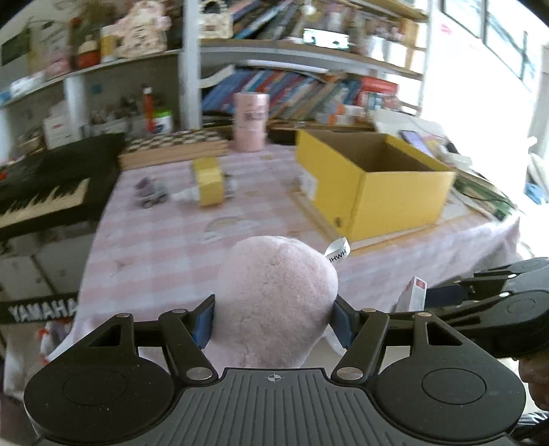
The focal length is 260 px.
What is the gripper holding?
It is holding a fluffy, pale pinkish, rounded object.

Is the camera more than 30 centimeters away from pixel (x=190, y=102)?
Yes.

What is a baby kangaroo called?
A joey.

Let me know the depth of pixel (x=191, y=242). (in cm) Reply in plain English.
Pixel (x=191, y=242) sits about 36.5 centimeters away.

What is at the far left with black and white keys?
It is a piano-style keyboard.

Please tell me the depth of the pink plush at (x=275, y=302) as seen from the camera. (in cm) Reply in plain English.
That's 11.5 centimeters.

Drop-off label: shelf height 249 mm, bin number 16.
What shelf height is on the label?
The shelf height on the label is 249 mm.

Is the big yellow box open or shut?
Open at the top.

